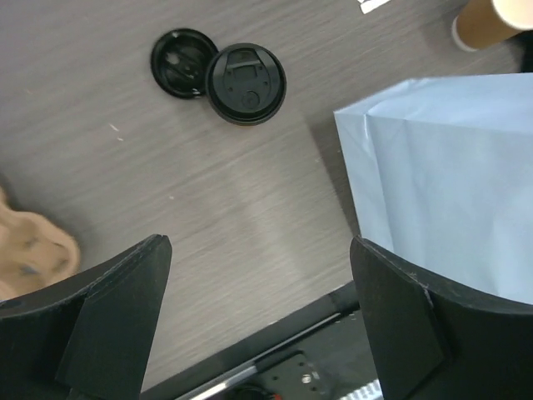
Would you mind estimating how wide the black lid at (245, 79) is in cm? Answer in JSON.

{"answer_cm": 9}

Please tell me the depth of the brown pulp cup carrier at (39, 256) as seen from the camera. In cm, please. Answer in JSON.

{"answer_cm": 42}

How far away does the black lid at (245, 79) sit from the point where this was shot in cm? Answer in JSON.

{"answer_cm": 35}

